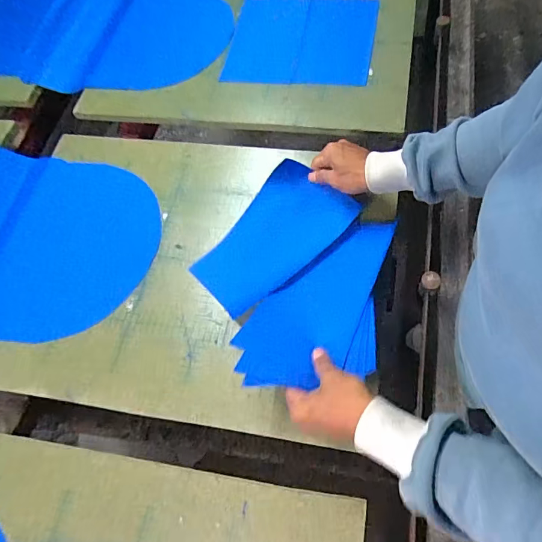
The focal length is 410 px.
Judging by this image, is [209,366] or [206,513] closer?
[206,513]

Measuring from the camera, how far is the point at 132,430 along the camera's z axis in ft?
2.374

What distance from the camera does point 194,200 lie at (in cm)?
72.2

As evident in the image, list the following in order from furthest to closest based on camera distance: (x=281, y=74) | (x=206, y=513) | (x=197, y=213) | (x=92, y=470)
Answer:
(x=281, y=74), (x=197, y=213), (x=92, y=470), (x=206, y=513)

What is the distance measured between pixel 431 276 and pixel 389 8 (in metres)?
0.729

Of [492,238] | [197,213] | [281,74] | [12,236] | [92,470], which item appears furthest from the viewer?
[281,74]

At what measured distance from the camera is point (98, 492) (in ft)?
1.944

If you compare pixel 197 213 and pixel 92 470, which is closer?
pixel 92 470

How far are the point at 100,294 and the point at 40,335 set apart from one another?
0.114m

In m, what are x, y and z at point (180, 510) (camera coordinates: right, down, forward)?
(-0.101, 0.286, 0.557)

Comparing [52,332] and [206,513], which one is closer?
[206,513]

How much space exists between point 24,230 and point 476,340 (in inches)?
30.84

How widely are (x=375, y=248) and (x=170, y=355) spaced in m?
0.333

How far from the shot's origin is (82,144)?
79.2 cm

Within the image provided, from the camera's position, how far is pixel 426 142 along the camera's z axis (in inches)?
18.78

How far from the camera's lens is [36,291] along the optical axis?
2.704ft

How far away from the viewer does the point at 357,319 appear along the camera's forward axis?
52.8 centimetres

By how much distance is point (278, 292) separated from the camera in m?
0.595

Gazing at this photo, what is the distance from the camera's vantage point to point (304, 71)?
1051 millimetres

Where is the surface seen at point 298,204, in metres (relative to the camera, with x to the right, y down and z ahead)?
(0.047, -0.104, 0.621)

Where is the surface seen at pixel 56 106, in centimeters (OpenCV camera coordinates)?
(-41.9, -33.6, 87.8)

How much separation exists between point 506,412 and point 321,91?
0.637 metres

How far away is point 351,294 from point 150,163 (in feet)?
1.443
